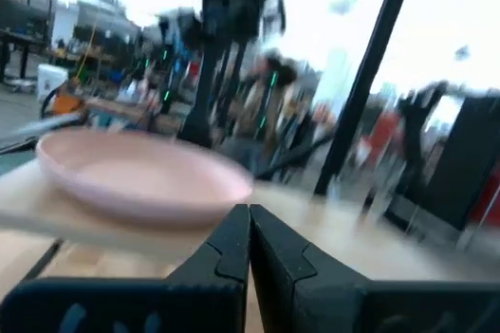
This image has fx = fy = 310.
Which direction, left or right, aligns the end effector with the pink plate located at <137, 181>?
left
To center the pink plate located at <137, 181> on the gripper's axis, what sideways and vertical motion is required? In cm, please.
left by 9.7, down by 6.4
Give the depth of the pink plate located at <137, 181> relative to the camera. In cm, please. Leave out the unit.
30.4
